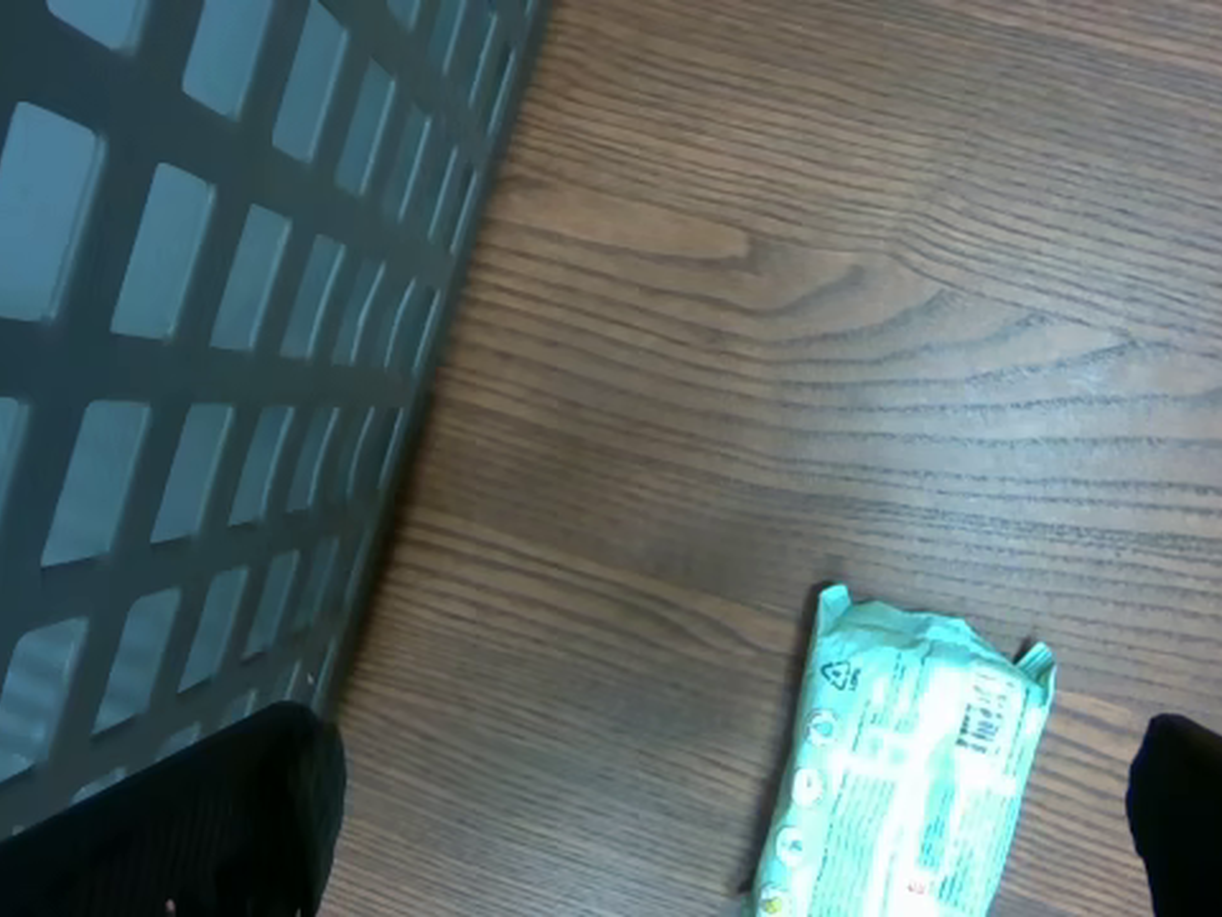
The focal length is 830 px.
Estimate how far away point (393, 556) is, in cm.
29.4
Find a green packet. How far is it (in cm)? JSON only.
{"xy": [920, 714], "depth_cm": 25.8}
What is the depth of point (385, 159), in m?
0.188
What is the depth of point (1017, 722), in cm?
25.6
